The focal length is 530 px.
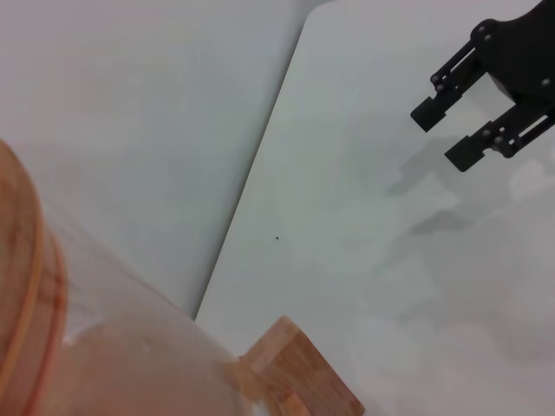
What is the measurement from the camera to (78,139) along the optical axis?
39.2cm

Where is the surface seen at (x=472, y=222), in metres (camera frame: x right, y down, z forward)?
(0.161, 0.009, 0.426)

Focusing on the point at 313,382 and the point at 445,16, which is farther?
the point at 445,16

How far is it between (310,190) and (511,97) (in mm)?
211

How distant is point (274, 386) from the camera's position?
0.926 ft

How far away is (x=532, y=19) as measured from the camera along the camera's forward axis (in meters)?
0.342

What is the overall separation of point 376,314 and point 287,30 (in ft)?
1.298

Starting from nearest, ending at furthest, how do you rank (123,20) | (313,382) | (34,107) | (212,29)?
1. (313,382)
2. (34,107)
3. (123,20)
4. (212,29)

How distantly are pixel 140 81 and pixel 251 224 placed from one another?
0.165 m

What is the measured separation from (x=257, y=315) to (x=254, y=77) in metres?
0.285

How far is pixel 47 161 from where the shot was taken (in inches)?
14.56

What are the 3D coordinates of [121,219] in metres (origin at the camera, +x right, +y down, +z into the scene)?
(-0.121, 0.007, 0.426)

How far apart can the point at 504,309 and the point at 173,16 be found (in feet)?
1.206

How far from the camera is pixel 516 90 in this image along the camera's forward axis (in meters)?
0.326

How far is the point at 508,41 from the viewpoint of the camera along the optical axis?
35.0 cm

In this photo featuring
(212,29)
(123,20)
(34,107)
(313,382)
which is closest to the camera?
(313,382)

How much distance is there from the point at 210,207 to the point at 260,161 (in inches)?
2.95

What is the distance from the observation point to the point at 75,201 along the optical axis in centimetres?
38.9

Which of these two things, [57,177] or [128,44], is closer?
[57,177]

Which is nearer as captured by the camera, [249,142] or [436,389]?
[436,389]

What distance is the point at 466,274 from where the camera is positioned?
40.4 cm

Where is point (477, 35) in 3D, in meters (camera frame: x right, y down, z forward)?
(0.147, -0.125, 0.382)

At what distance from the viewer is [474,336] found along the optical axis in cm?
37.6
